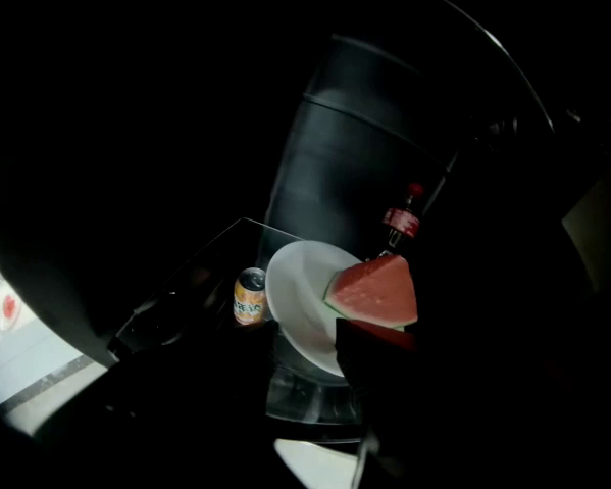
Check whether the distance from the camera to the spot at pixel [334, 287] exceeds 55 mm. Yes or no? yes
Give me the depth of the orange can. Roughly is fine. roughly 250 mm
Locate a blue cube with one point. I don't see any blue cube in this image.
Judging from the image, how far is the spot at pixel [355, 156] from the red-labelled bottle at [400, 223]? Roughly is fine. roughly 130 mm
